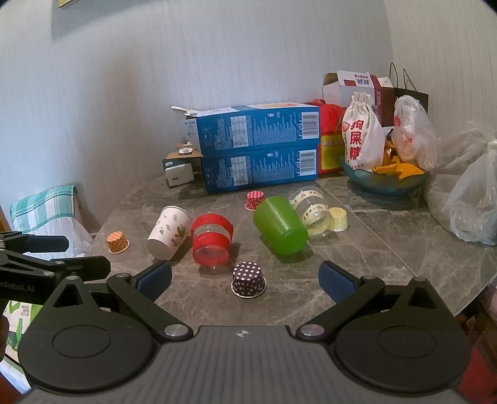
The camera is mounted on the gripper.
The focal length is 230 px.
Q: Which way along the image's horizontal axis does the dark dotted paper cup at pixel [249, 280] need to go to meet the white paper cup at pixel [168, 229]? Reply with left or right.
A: left
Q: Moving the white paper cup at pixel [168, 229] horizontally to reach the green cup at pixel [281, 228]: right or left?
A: right
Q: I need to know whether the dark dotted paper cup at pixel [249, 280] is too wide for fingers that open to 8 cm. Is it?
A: no
